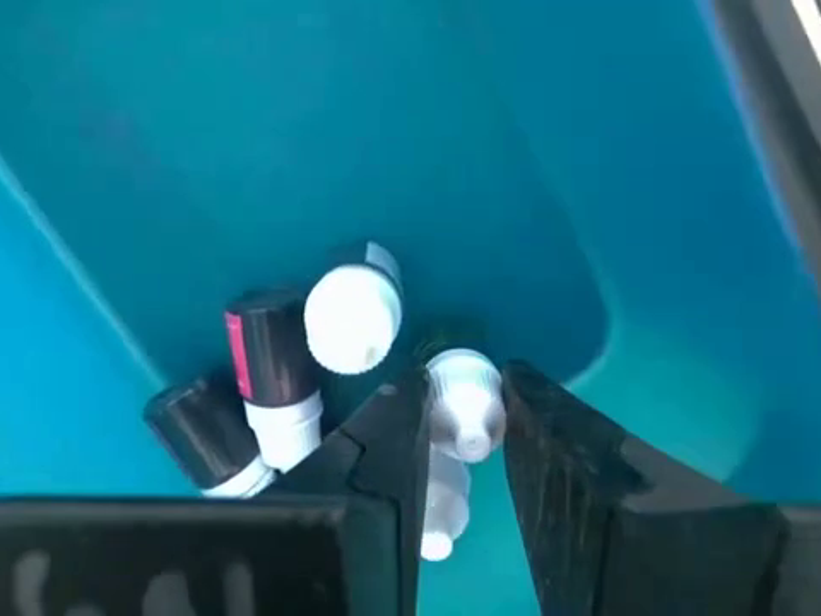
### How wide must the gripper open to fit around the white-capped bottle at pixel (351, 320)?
0.8 inches

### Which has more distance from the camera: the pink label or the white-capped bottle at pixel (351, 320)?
the pink label

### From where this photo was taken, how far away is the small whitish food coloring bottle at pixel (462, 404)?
3.8 inches

